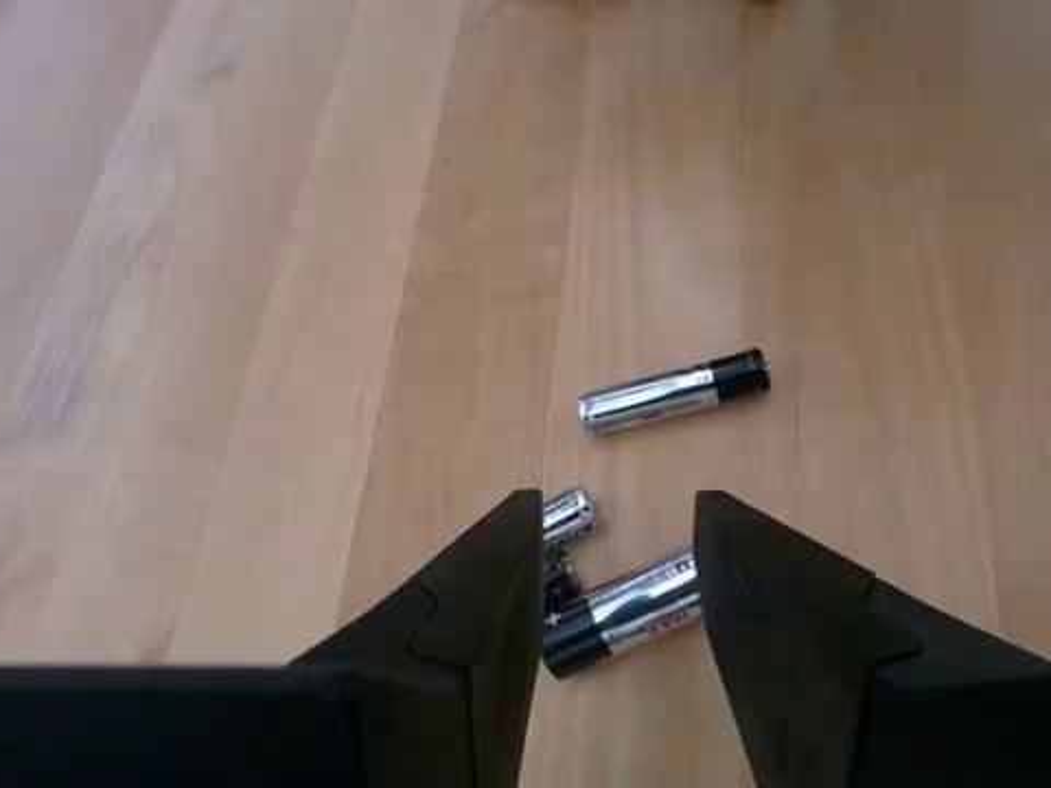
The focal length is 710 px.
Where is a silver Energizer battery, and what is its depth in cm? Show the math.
Position in the image: (631, 611)
Opposite edges: (609, 586), (634, 646)
Size in the image = sqrt((634 - 609)^2 + (646 - 586)^2) = 65 px
True size: about 1.3 cm
Depth = focal length * true size / size in the image = 710 * 1.3 / 65 = 14.2 cm
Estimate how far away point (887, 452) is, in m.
0.148
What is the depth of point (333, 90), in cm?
24.6
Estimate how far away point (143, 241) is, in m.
0.241
